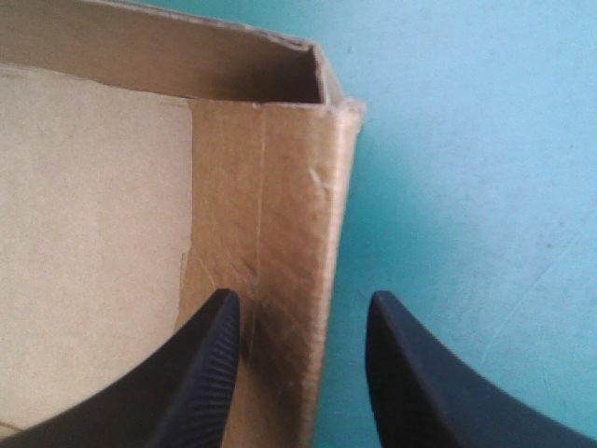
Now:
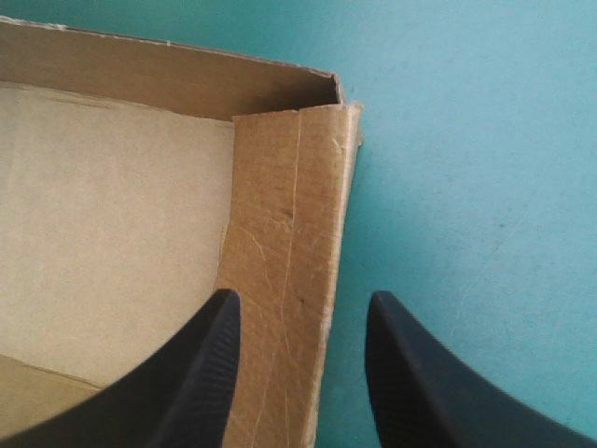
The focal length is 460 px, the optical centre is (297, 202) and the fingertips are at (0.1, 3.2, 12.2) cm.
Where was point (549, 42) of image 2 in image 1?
out of view
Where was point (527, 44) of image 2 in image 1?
out of view
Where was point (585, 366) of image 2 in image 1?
out of view
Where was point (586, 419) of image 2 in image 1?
out of view
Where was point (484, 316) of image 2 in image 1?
[517, 363]
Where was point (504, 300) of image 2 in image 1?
[545, 342]
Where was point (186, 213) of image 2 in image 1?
[124, 222]
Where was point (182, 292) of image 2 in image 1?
[126, 324]
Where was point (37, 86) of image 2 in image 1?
out of view
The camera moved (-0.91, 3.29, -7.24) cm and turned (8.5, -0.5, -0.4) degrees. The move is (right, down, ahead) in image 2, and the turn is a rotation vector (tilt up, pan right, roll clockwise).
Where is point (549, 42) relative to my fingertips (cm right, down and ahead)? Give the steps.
Match in image 1: out of view, so can't triangulate
Depth by eye ≈ 25.7 cm
Right of the camera ≈ 13.9 cm
Down from the camera ≈ -8.8 cm
From the fingertips = (right, down, depth) − fingertips = (13.9, -8.8, 25.7) − (0.1, 3.2, 12.2) = (13.8, -12.0, 13.5) cm
Between the fingers? no
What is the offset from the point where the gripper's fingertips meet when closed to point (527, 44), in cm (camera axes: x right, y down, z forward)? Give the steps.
Match in image 1: out of view, so can't triangulate
Depth by eye ≈ 25.8 cm
Right of the camera ≈ 12.7 cm
Down from the camera ≈ -8.8 cm
From the fingertips = (right, down, depth) − fingertips = (12.7, -8.8, 25.8) − (0.1, 3.2, 12.2) = (12.6, -12.0, 13.6) cm
Between the fingers? no
